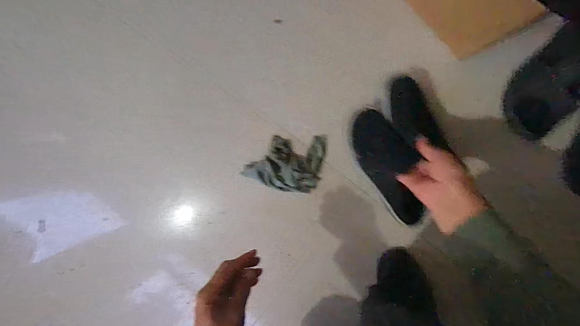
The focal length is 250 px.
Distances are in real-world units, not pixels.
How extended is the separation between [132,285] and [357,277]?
0.459m

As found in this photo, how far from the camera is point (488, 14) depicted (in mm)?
476

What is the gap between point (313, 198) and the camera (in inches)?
22.83

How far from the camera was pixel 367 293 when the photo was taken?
22.07 inches

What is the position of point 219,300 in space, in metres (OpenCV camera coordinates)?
(-0.100, 0.195, 0.349)

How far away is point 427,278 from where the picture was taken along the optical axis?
1.688ft

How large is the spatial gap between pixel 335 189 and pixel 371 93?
246mm

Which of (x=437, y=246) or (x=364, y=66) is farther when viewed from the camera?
(x=364, y=66)

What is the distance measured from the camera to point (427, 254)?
1.727ft

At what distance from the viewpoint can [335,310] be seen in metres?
0.555

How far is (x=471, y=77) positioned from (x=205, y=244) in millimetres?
646

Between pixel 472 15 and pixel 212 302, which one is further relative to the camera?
pixel 472 15

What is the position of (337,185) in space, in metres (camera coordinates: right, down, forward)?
(0.113, 0.054, 0.586)

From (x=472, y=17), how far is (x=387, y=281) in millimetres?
580

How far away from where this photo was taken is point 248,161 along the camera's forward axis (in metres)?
0.574

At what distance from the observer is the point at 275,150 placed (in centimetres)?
57.1

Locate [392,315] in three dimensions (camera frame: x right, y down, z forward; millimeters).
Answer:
(217, 325, 522)

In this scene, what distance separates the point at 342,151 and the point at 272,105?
0.662ft

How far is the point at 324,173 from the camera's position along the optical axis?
0.580m

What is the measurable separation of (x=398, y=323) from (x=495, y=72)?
557 millimetres
